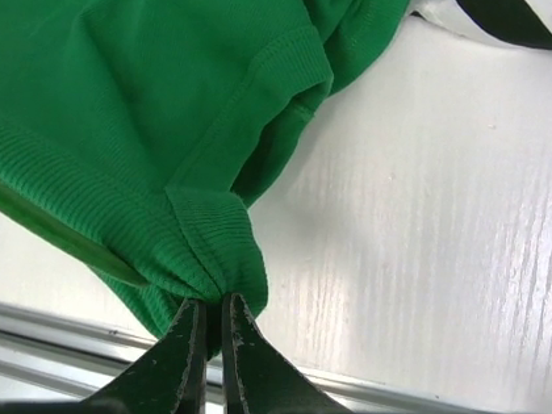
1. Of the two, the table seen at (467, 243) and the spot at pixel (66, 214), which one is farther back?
The table seen at (467, 243) sits farther back.
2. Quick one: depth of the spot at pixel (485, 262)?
24.7 cm or so.
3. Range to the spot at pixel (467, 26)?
24.4 cm, roughly.
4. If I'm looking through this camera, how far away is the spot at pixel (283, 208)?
Estimated at 27.4 cm.
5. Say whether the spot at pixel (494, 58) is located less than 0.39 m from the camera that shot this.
yep
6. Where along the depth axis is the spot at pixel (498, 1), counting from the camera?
Around 23.0 cm.
